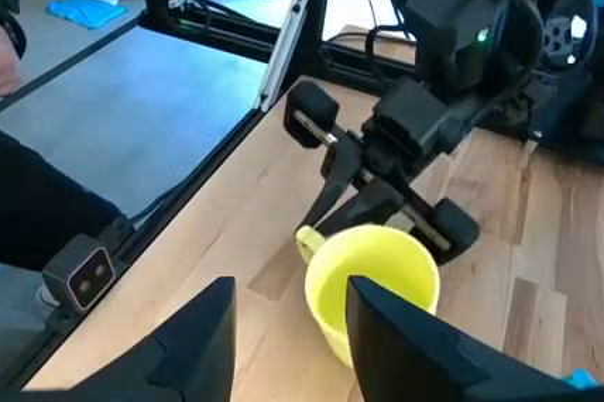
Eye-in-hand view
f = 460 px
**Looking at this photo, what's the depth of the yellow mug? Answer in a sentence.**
Its depth is about 30.4 centimetres.

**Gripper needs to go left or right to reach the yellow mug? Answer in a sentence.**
It's right for the yellow mug.

